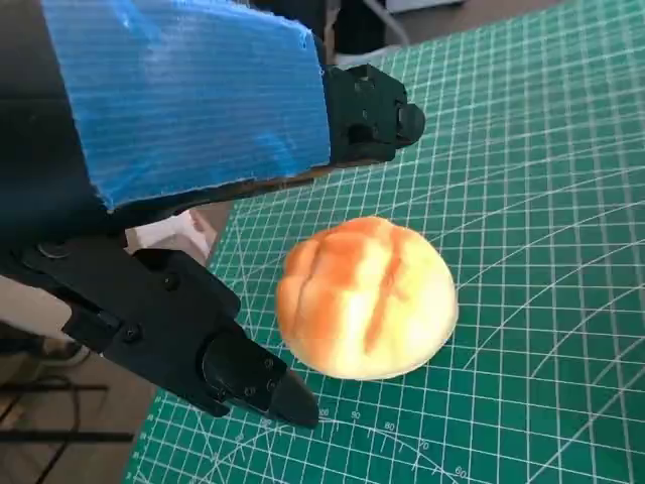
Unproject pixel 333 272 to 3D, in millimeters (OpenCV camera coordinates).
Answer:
(5, 11, 159)

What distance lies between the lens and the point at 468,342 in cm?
16.8

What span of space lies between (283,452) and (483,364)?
0.097 m

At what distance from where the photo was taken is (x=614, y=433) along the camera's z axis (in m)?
0.132

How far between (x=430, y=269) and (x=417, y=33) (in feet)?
5.173

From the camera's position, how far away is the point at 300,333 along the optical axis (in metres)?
0.158

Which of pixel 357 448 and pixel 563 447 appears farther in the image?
pixel 357 448

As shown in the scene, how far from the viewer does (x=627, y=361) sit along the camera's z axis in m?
0.140

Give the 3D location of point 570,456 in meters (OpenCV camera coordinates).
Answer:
(0.085, 0.072, 0.134)

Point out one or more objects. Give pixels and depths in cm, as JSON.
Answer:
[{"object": "bun", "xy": [365, 296], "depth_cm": 15.1}]

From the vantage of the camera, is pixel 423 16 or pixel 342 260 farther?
pixel 423 16

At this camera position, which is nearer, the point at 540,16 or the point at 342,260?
the point at 342,260

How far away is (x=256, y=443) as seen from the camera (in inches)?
7.38

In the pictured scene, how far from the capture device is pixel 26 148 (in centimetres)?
4.8

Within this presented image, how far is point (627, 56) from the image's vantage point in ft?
0.673

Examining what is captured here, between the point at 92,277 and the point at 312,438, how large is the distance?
0.454 feet

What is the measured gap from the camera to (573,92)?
0.684 ft

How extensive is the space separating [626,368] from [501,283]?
5.3 cm
